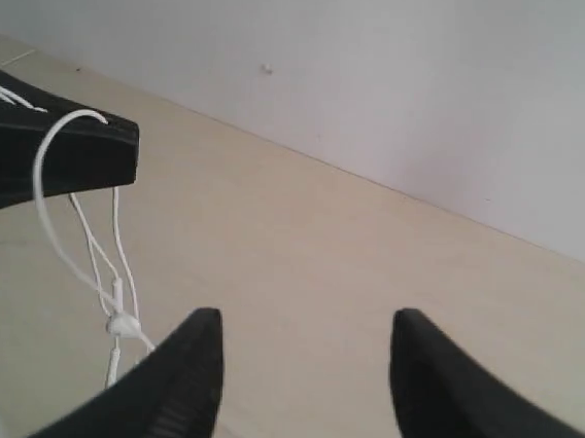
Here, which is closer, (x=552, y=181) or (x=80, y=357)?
(x=80, y=357)

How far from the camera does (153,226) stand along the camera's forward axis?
0.651 m

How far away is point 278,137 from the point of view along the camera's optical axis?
782 millimetres

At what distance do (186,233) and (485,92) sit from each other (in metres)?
0.394

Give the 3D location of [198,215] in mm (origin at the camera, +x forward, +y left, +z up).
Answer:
(670, 124, 5)

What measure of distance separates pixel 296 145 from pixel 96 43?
1.324 ft

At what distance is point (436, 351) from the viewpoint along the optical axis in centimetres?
9.5

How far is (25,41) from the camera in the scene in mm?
986

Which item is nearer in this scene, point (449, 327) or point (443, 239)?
point (449, 327)

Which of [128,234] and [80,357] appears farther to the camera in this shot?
[128,234]

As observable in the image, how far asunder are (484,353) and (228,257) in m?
0.309

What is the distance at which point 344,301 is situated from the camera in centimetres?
58.6

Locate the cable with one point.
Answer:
[42,205]

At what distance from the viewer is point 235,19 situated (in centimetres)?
68.4

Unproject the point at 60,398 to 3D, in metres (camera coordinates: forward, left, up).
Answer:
(0.497, 0.220, -0.170)

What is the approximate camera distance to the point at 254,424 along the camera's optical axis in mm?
486

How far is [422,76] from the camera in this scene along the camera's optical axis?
59.0 centimetres

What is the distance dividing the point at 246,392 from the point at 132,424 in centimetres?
45.7
